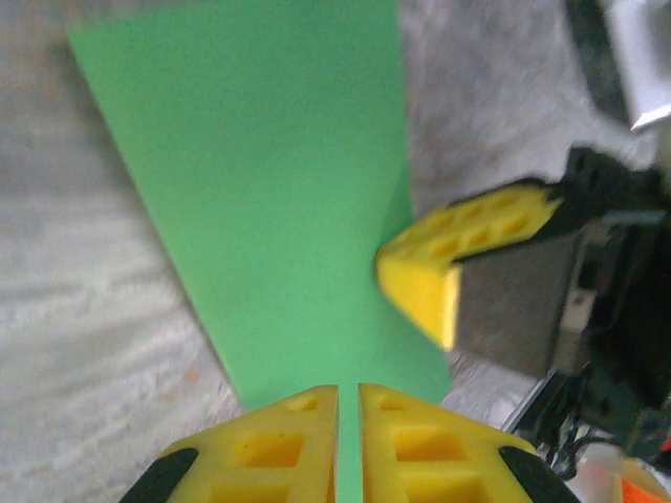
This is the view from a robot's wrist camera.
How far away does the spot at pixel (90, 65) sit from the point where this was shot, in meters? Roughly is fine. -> 0.09 meters
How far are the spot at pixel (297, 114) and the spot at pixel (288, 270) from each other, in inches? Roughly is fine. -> 2 inches
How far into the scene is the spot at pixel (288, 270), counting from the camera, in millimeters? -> 135 millimeters
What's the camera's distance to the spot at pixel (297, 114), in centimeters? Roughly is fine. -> 13 centimeters
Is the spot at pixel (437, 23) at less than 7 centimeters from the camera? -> no
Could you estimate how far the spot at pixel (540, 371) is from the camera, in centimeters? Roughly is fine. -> 14 centimeters
